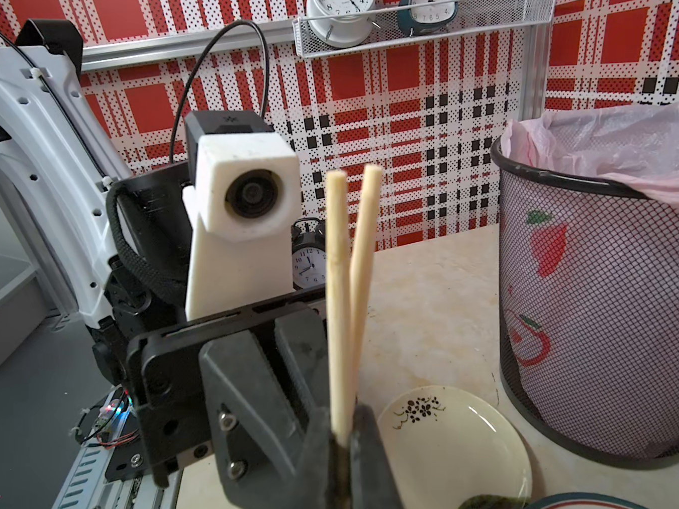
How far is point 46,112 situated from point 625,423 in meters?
0.547

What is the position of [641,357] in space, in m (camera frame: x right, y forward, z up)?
(0.240, 0.270, -0.076)

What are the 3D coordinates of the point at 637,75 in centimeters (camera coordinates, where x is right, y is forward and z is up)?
(48.0, 53.6, 26.9)

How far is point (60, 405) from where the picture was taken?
48.4 centimetres

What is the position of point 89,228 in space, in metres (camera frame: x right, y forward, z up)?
(-0.197, 0.265, 0.020)

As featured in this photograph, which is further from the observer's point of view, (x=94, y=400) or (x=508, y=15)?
(x=508, y=15)

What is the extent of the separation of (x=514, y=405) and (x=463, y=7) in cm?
60.0

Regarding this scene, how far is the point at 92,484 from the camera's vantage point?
0.380m

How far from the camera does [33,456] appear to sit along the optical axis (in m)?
0.421

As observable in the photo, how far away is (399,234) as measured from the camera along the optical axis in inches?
32.16

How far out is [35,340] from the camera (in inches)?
24.66

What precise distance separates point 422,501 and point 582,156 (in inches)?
14.85

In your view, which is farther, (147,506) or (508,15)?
(508,15)

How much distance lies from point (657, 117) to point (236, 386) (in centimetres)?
46.4

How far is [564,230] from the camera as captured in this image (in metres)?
0.266

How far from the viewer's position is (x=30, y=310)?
2.063 feet

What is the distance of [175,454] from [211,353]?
5.5 centimetres

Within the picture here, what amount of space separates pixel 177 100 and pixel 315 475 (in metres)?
0.683

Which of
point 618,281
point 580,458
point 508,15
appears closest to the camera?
point 618,281

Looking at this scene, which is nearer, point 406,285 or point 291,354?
point 291,354

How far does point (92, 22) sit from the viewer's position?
1.737ft

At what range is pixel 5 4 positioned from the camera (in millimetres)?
498

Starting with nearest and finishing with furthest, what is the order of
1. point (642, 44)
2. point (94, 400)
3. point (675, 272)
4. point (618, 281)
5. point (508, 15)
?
1. point (675, 272)
2. point (618, 281)
3. point (94, 400)
4. point (642, 44)
5. point (508, 15)
